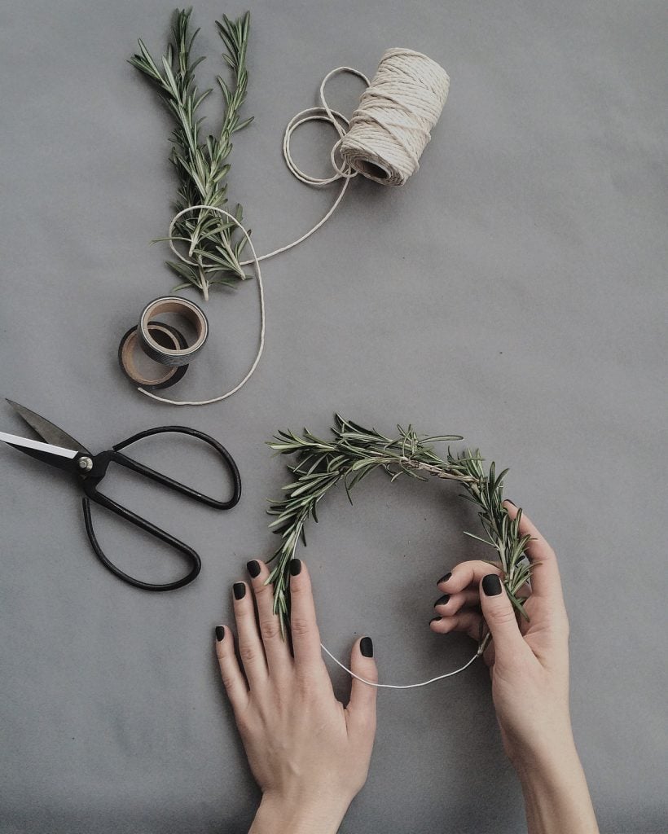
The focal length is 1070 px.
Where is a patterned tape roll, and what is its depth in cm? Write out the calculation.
Position in the image: (160, 370)
Endpoints: (137, 384), (169, 324)
Size in pixels = √((169 − 137)² + (384 − 324)²) = 68 px
Real size ≈ 5.0 cm
Distance = focal length × real size / size in pixels = 1070 × 5.0 / 68 = 78.7 cm
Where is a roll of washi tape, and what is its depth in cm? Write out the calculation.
Position in the image: (175, 310)
Endpoints: (162, 363), (182, 299)
Size in pixels = √((182 − 162)² + (363 − 299)²) = 67 px
Real size ≈ 4.9 cm
Distance = focal length × real size / size in pixels = 1070 × 4.9 / 67 = 78.3 cm
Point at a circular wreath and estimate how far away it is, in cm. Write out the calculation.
Position in the image: (394, 462)
Endpoints: (287, 485), (520, 515)
Size in pixels = √((520 − 287)² + (515 − 485)²) = 235 px
Real size ≈ 16.8 cm
Distance = focal length × real size / size in pixels = 1070 × 16.8 / 235 = 76.5 cm
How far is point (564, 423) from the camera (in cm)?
82.1
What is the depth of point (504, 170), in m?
0.84
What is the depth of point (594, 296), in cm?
83.6
